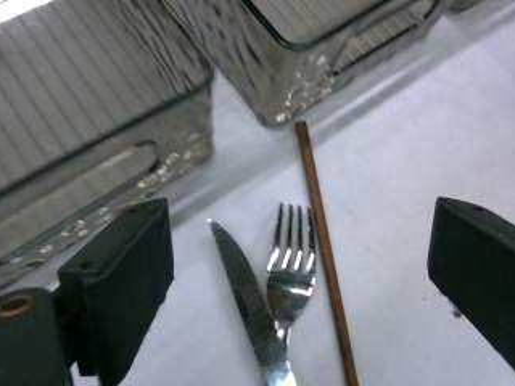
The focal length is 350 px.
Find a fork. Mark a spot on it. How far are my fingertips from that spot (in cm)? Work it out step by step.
Where the fingertips would meet: pixel (303, 216), depth: about 11.4 cm
Fork: pixel (292, 267), depth: about 18.7 cm
Ahead = object depth - fingertip depth = 18.7 - 11.4 = 7.3 cm
Right of the fingertips: about 0.0 cm
Down from the fingertips: about 3.2 cm
Distance = sqrt(ahead^2 + right^2 + down^2) = sqrt(7.3^2 + 0.0^2 + 3.2^2) = 8.0 cm
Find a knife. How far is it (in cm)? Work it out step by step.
Pixel: (255, 314)
Opposite edges: (239, 307), (263, 298)
Size in pixels = sqrt((263 - 239)^2 + (307 - 298)^2) = 26 px
Physical size: about 1.3 cm
Depth = focal length * physical size / size in pixels = 350 * 1.3 / 26 = 17.5 cm
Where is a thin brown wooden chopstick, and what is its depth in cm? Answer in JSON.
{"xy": [303, 132], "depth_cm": 21.6}
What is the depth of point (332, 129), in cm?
22.4
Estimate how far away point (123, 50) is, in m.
0.217
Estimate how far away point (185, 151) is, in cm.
17.4
